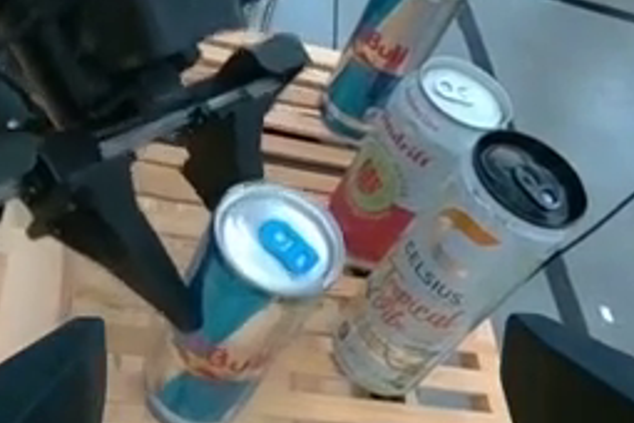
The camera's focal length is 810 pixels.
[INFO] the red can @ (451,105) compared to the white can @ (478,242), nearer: the white can
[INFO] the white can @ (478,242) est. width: 51 millimeters
